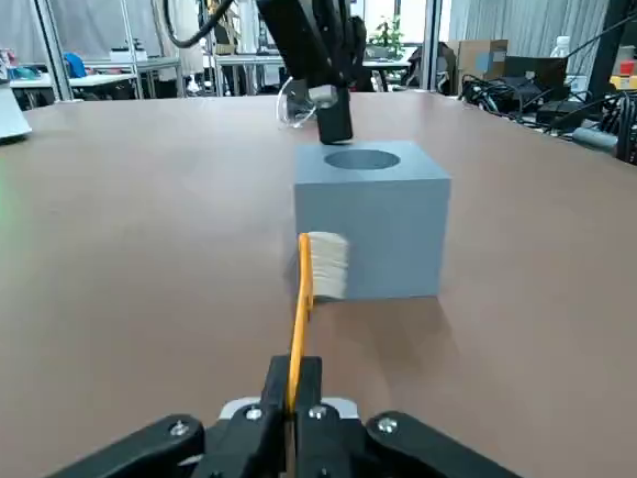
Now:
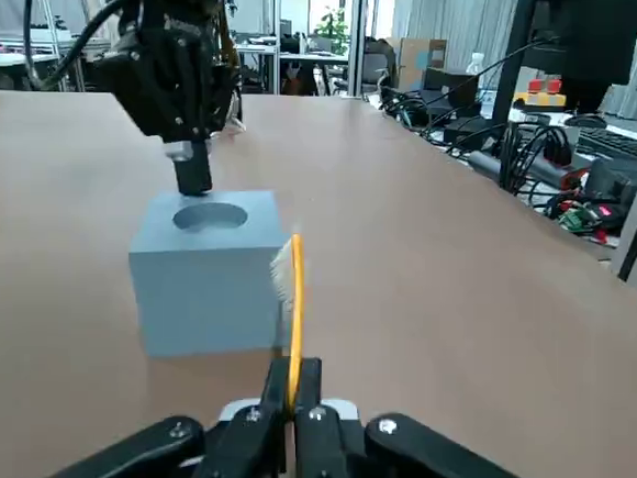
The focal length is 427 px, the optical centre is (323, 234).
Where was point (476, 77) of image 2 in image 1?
[565, 59]
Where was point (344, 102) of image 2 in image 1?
[419, 96]
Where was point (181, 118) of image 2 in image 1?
[330, 60]
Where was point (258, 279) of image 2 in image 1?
[423, 217]
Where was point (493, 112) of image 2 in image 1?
[588, 93]
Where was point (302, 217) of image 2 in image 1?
hidden
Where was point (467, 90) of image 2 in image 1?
[554, 74]
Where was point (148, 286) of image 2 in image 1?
[312, 222]
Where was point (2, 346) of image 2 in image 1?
[157, 293]
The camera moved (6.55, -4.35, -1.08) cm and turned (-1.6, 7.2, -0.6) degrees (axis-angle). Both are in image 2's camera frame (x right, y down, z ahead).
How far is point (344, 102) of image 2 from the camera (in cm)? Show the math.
Match in image 1: (419, 96)
Lens distortion: small
Without the rotation = (419, 96) rotated by (1.6, -7.2, 0.6) degrees = (366, 86)
Disparity in x = 366 − 344 = 22 px
Pixels from centre = 366 − 323 = 43 px
Depth = (focal length × move right − pixels from centre × move ahead) / disparity = (427 × 6.55 − 43 × (-1.08)) / 22 = (2796.85 − (-46.44)) / 22 = 2843.29 / 22 = 129.2 cm
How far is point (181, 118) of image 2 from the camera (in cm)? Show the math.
Match in image 1: (330, 60)
Lens distortion: small
Without the rotation = (330, 60) rotated by (1.6, -7.2, 0.6) degrees = (278, 45)
Disparity in x = 278 − 181 = 97 px
Pixels from centre = 278 − 323 = -45 px
Depth = (focal length × move right − pixels from centre × move ahead) / disparity = (427 × 6.55 − (-45) × (-1.08)) / 97 = (2796.85 − 48.6) / 97 = 2748.25 / 97 = 28.3 cm
